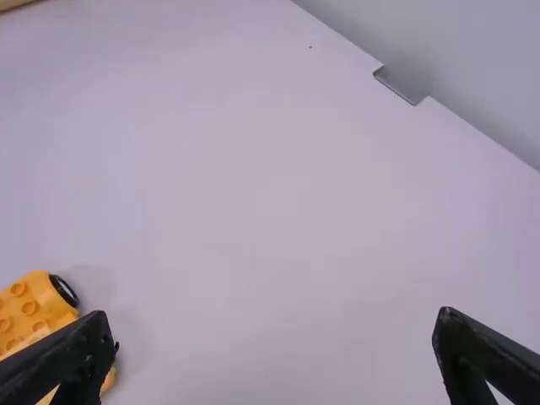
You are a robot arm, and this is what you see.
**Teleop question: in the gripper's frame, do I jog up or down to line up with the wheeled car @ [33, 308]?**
Down

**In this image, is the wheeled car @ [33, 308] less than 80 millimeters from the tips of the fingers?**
No

